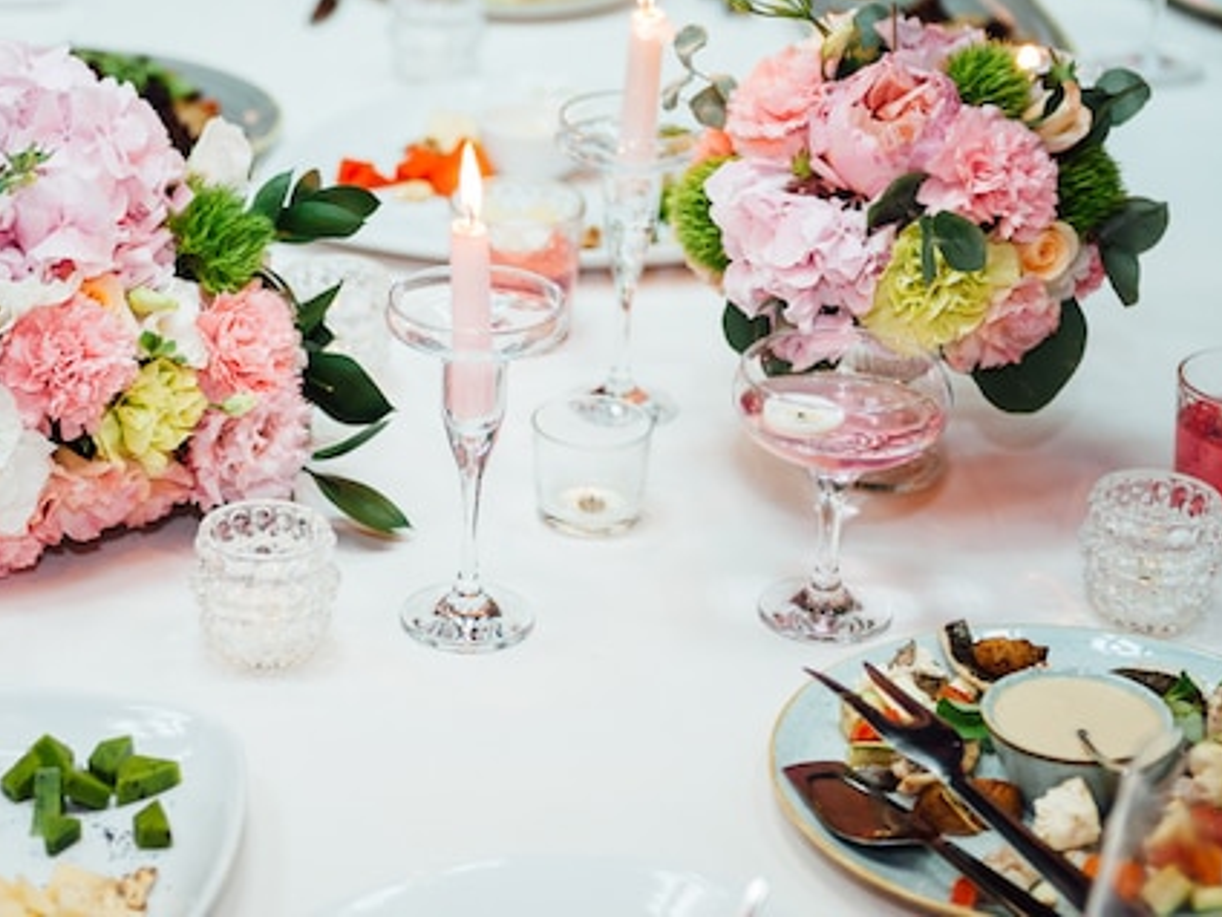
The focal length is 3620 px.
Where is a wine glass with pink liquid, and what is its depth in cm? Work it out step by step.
Location: (837, 445)
Opposite edges: (822, 641), (848, 327)
Apparent span = sqrt((848 - 822)**2 + (641 - 327)**2) = 315 px
Actual span ~ 14.7 cm
Depth = focal length * actual span / apparent span = 3620 * 14.7 / 315 = 168.9 cm
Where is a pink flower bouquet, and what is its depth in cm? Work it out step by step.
Location: (915, 185)
Opposite edges: (696, 99), (1134, 272)
Apparent span = sqrt((1134 - 696)**2 + (272 - 99)**2) = 471 px
Actual span ~ 22.7 cm
Depth = focal length * actual span / apparent span = 3620 * 22.7 / 471 = 174.5 cm
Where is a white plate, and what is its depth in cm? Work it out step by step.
Location: (427, 211)
Opposite edges: (286, 142), (681, 263)
Apparent span = sqrt((681 - 286)**2 + (263 - 142)**2) = 413 px
Actual span ~ 25.4 cm
Depth = focal length * actual span / apparent span = 3620 * 25.4 / 413 = 222.6 cm
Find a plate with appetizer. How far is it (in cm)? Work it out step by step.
Location: (433, 154)
Opposite edges: (286, 145), (664, 223)
Apparent span = sqrt((664 - 286)**2 + (223 - 145)**2) = 386 px
Actual span ~ 23.4 cm
Depth = focal length * actual span / apparent span = 3620 * 23.4 / 386 = 219.5 cm
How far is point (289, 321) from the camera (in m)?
1.744
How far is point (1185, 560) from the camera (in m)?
1.674
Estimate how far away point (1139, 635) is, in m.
1.657
